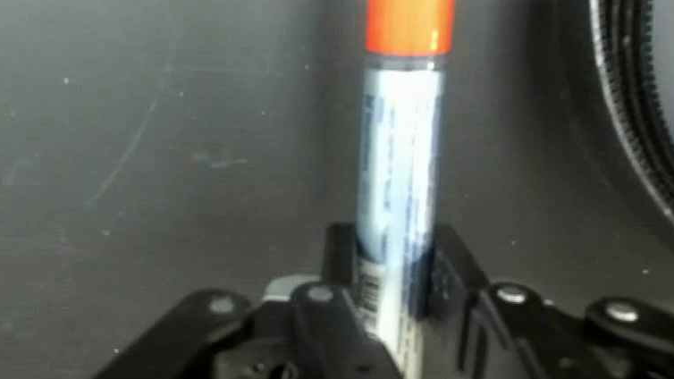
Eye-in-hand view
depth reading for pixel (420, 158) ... 15.7 centimetres
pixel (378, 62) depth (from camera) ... 15.4 centimetres
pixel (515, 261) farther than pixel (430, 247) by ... 6.2 centimetres
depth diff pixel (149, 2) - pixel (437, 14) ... 3.7 centimetres
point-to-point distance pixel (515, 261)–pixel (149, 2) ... 14.4 centimetres
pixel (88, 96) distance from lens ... 19.3 centimetres
